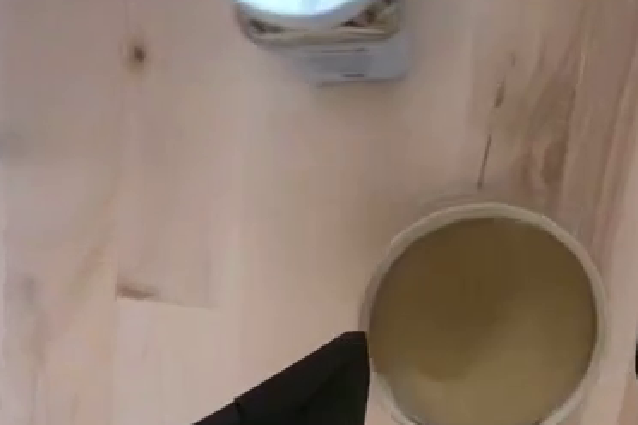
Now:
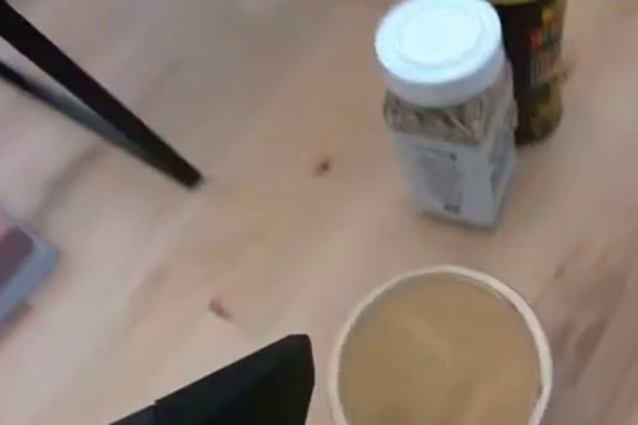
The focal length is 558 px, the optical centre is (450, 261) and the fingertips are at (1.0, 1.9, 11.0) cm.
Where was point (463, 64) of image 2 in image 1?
out of view
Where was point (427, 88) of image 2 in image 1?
[315, 14]
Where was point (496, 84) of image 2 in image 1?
out of view
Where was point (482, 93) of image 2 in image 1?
out of view
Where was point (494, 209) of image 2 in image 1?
[405, 57]
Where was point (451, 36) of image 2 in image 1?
out of view
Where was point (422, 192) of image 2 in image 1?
[314, 73]
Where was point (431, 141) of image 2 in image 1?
[326, 46]
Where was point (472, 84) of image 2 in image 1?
out of view
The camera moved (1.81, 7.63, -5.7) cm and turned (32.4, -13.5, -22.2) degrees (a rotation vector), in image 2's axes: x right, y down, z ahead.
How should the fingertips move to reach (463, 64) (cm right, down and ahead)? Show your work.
Match in image 1: out of view, so can't triangulate
Depth ≈ 18.7 cm
Right of the camera = (x − centre x) × depth / focal length = (463 − 450) × 18.7 / 558 = 0.4 cm
Down from the camera = (y − centre y) × depth / focal length = (64 − 261) × 18.7 / 558 = -6.6 cm
Offset = (right, down, depth) − fingertips = (0.4, -6.6, 18.7) − (1.0, 1.9, 11.0) = (-0.6, -8.5, 7.7) cm
Between the fingers? no
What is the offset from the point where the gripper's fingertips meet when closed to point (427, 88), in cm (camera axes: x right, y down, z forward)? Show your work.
Match in image 1: (315, 14)
Lens distortion: small
Corrected for the turn = (315, 14) rotated by (-32.4, 13.5, 22.2) degrees = (489, 335)
Disparity in y = 335 − 88 = 247 px
Pixels from centre = 335 − 261 = 74 px
Depth = (focal length × move down − pixels from centre × move ahead) / disparity = (558 × 7.63 − 74 × (-5.7)) / 247 = (4257.54 − (-421.8)) / 247 = 4679.34 / 247 = 18.9 cm
Right of the camera = (x − centre x) × depth / focal length = (427 − 450) × 18.9 / 558 = -0.8 cm
Down from the camera = (y − centre y) × depth / focal length = (88 − 261) × 18.9 / 558 = -5.9 cm
Offset = (right, down, depth) − fingertips = (-0.8, -5.9, 18.9) − (1.0, 1.9, 11.0) = (-1.8, -7.8, 7.9) cm
Between the fingers? no
